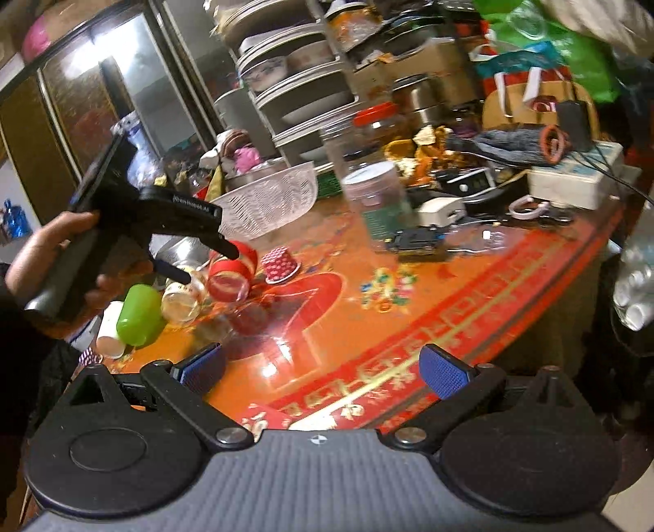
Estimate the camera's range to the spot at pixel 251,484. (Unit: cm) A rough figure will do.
4 cm
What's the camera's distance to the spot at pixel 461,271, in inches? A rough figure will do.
10 in
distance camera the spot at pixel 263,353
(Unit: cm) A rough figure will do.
28 cm
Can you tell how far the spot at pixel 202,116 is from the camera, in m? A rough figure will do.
1.13 m
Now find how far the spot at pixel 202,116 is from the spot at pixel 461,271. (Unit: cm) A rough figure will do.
129 cm
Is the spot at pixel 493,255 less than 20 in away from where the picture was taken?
yep
